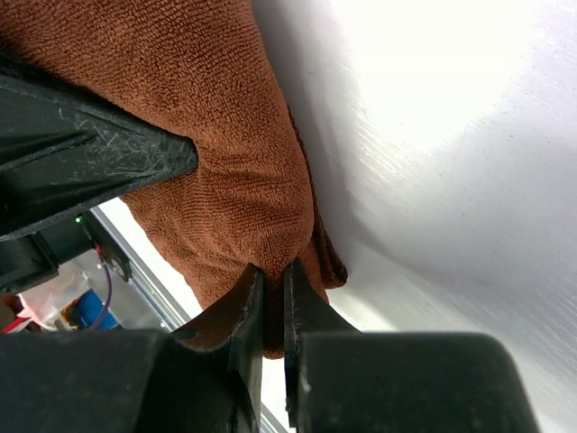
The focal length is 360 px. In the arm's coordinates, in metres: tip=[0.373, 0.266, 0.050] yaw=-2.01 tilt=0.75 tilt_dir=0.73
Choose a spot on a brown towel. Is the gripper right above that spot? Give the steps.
Brown towel: at (225, 135)
Where the gripper would land: (310, 239)
Error right in the image ≈ -0.012 m
Error up in the image ≈ 0.057 m
Image right, in the arm's axes = (cos(yaw), sin(yaw)) = (cos(-2.01), sin(-2.01)) = (-0.425, -0.905)
Image up, in the arm's axes = (-sin(yaw), cos(yaw)) = (0.905, -0.425)
Move = error right × image right + error up × image up = -0.012 × (-0.425, -0.905) + 0.057 × (0.905, -0.425) = (0.057, -0.013) m
Goal = tip + move = (0.373, 0.266) + (0.057, -0.013) = (0.430, 0.253) m
Distance to move = √(0.057² + (-0.013)²) = 0.058 m
Lined up (within 0.02 m)? 0.058 ≥ 0.02, so no
